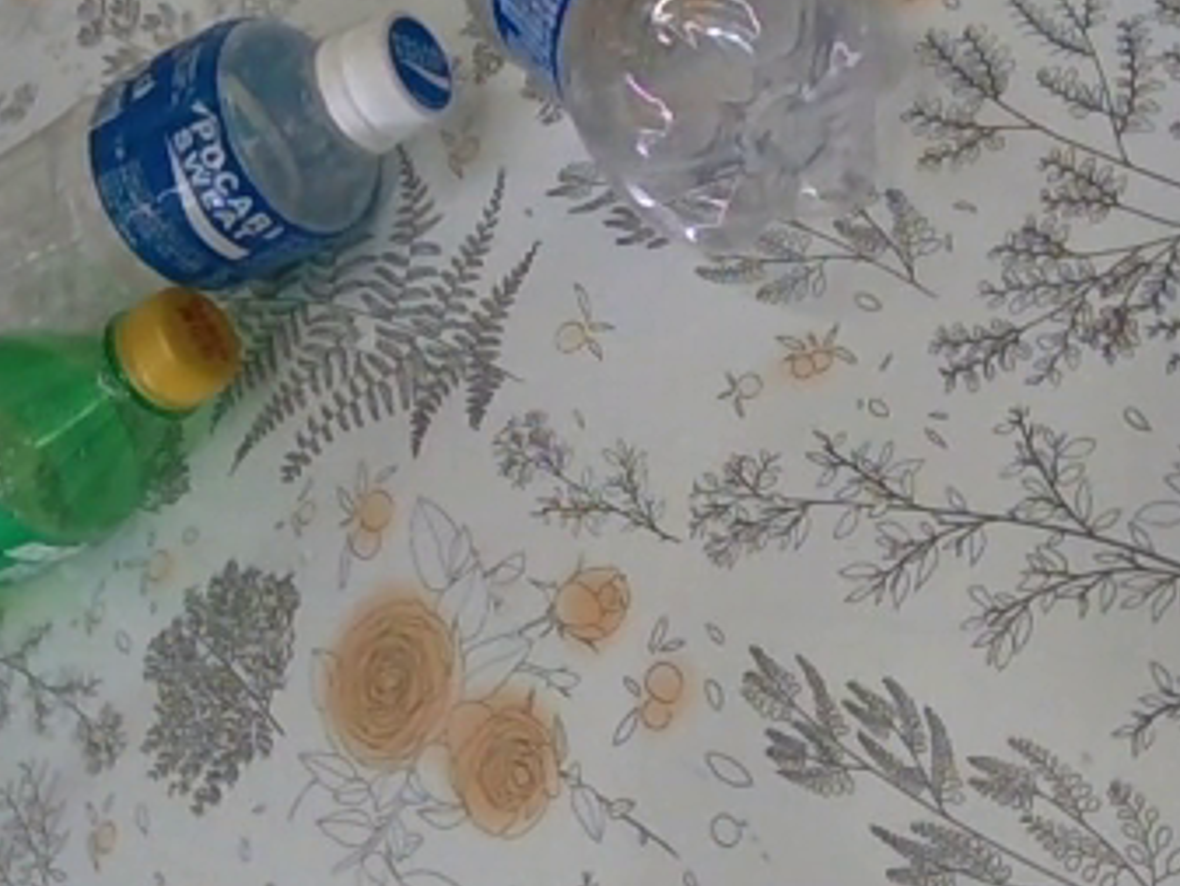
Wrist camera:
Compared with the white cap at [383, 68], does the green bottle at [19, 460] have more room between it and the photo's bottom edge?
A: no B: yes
A
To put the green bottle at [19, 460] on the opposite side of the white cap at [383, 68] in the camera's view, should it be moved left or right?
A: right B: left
A
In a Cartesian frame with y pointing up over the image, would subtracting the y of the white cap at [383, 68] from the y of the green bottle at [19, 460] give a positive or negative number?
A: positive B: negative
B
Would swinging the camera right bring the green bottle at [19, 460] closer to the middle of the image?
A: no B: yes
A
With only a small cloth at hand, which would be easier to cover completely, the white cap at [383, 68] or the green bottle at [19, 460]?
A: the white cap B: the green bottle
A
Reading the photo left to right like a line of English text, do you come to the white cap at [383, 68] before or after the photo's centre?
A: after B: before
B
